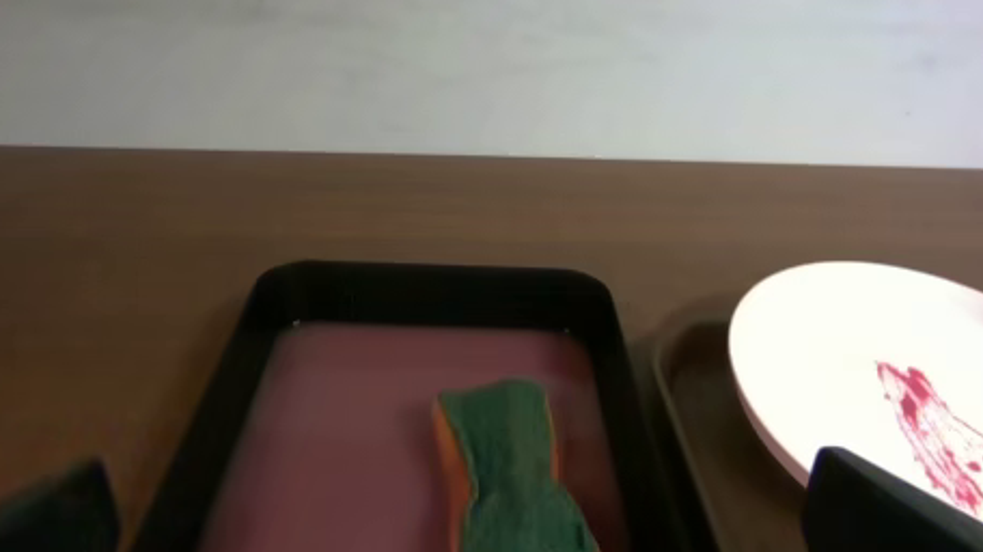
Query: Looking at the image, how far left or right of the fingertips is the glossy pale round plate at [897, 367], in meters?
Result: For the glossy pale round plate at [897, 367]: 0.226 meters to the right.
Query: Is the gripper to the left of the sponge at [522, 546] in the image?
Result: Yes
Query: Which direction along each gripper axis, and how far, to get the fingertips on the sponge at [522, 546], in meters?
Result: Using the gripper's own axes, the move from the fingertips to the sponge at [522, 546] is 0.021 meters to the right, 0.139 meters down and 0.110 meters forward.
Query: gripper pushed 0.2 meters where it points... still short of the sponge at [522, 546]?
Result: No
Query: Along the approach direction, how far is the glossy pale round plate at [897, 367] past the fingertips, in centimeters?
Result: Estimated 22.8 centimeters.
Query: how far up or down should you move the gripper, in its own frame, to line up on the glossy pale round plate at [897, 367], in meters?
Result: In the end effector's frame, the vertical correction needed to align with the glossy pale round plate at [897, 367] is 0.146 meters down.
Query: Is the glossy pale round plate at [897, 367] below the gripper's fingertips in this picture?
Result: No.
